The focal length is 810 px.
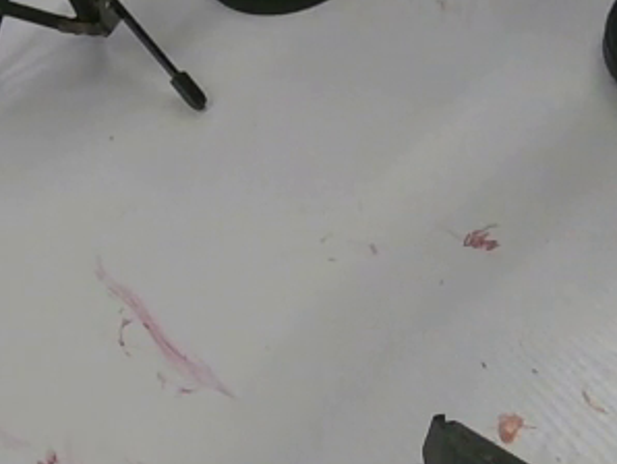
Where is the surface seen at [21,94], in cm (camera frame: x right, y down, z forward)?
(-17.9, -8.6, 50.4)

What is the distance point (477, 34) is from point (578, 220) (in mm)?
127

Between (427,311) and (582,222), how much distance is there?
0.269ft

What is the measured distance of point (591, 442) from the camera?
332mm

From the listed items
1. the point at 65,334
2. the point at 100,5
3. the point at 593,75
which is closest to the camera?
the point at 65,334

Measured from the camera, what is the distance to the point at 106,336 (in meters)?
0.399

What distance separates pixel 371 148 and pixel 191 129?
103 millimetres

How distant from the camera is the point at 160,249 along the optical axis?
1.385ft

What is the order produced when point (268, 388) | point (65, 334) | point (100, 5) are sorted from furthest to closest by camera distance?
point (100, 5) > point (65, 334) > point (268, 388)

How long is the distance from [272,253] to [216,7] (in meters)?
0.183

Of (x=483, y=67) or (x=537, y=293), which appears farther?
(x=483, y=67)

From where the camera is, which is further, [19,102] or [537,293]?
[19,102]

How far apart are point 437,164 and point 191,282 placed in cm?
13.6

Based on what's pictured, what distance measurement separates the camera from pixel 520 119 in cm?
42.4

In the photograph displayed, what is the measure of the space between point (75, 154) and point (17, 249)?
0.219 feet

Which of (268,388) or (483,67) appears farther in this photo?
(483,67)

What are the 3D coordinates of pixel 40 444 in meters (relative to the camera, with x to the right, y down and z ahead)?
(-0.130, 0.102, 0.373)

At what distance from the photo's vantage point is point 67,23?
19.33 inches

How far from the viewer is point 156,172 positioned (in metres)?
0.450

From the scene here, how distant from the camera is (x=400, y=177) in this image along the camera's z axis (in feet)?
1.374

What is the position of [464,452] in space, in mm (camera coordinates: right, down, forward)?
(24, 35, 127)

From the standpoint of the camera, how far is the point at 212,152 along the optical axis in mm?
450

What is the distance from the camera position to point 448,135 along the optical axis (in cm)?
42.7
